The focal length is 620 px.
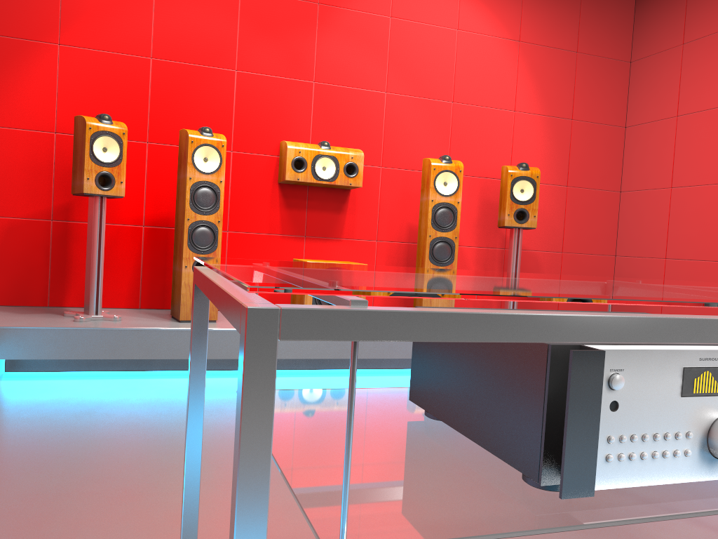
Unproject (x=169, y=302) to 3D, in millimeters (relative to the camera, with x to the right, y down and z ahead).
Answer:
(-1163, 204, 3813)

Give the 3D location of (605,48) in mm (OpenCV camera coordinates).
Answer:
(1874, -1677, 4728)

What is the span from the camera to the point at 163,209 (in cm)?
377

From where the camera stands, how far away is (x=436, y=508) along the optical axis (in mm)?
589

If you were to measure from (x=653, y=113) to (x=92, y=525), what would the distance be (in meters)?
4.51

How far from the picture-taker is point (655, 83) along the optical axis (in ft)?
15.0

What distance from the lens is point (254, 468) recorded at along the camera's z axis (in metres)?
0.46

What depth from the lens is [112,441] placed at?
6.97ft

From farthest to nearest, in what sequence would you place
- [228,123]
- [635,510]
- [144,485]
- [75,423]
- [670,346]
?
[228,123] → [75,423] → [144,485] → [670,346] → [635,510]

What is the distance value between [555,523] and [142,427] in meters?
2.02

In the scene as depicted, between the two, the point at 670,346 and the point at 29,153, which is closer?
the point at 670,346

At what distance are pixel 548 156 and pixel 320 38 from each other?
188 centimetres

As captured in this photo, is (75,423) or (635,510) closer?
(635,510)

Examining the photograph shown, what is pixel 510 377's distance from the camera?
0.68 meters

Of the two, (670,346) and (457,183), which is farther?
(457,183)

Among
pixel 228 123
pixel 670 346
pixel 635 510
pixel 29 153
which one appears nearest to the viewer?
pixel 635 510

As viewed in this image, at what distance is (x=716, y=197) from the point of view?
13.2 feet

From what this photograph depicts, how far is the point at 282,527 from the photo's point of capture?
1.57 m

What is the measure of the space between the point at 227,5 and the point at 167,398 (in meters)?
2.45

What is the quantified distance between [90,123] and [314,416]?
2719 millimetres

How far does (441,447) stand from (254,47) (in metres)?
3.59

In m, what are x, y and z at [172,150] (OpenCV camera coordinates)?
(-1.13, -0.72, 3.77)

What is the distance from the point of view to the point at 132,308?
3748mm
